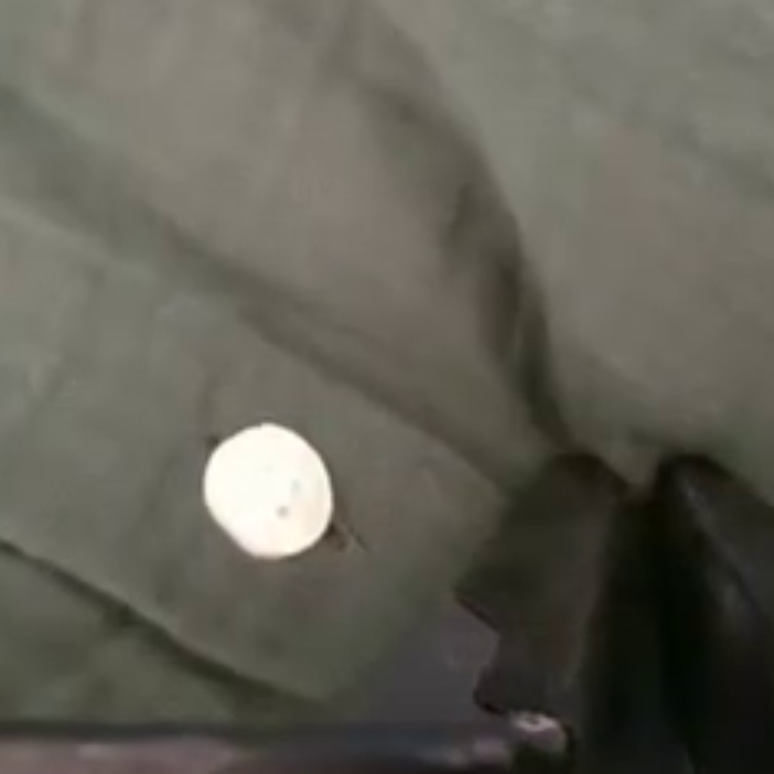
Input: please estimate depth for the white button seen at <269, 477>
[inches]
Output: 4.2 in
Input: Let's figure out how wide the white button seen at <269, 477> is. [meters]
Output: 0.012 m
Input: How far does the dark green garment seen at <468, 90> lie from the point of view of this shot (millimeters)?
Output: 105 mm
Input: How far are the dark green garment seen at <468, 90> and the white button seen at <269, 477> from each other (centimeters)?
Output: 4.3 cm
